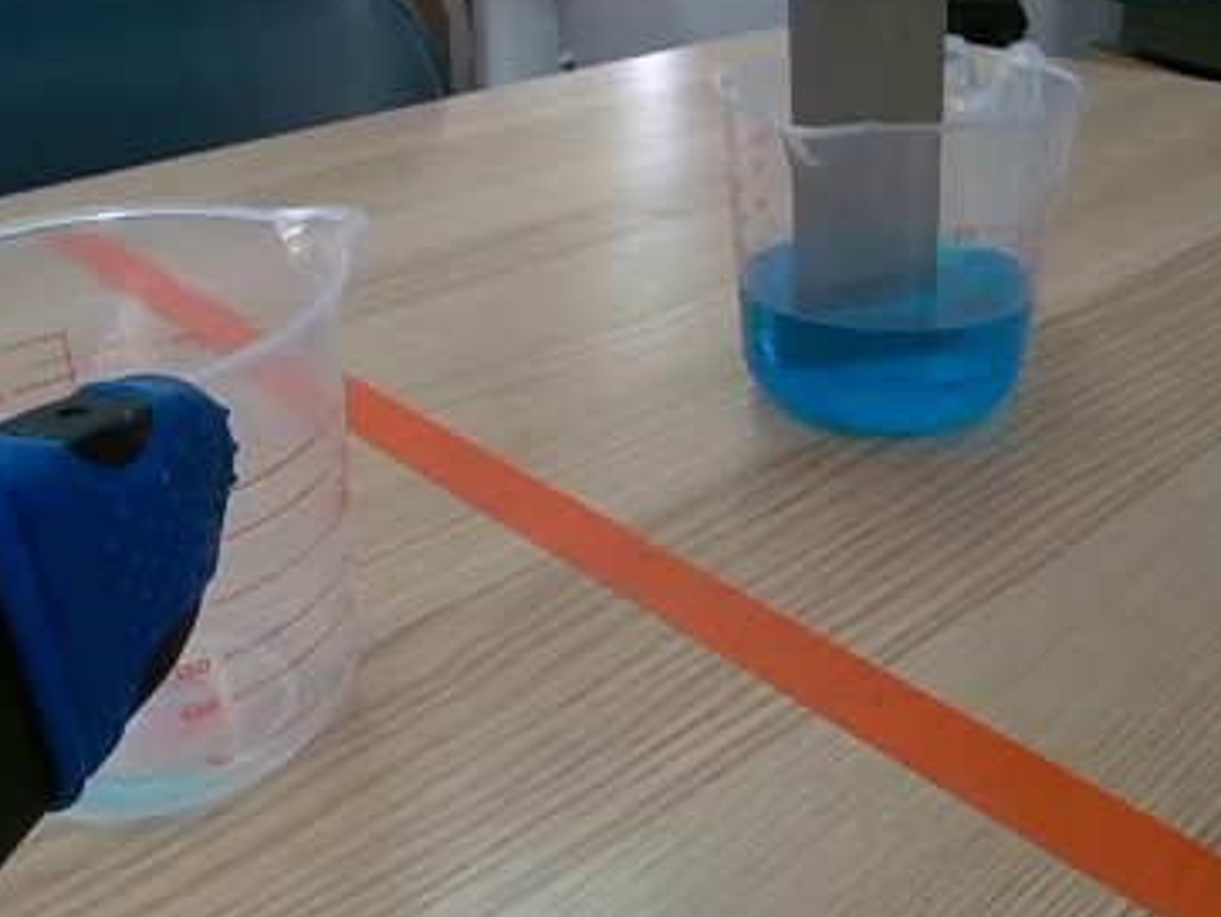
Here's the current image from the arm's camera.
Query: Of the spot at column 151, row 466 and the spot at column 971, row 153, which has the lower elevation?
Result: The spot at column 971, row 153
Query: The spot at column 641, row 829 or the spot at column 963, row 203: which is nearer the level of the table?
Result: The spot at column 641, row 829
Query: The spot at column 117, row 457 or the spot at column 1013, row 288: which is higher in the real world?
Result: The spot at column 117, row 457
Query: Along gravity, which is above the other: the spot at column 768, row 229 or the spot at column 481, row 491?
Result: The spot at column 768, row 229
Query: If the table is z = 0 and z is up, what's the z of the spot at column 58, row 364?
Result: About 0.062 m
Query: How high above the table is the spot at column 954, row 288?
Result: About 0.044 m
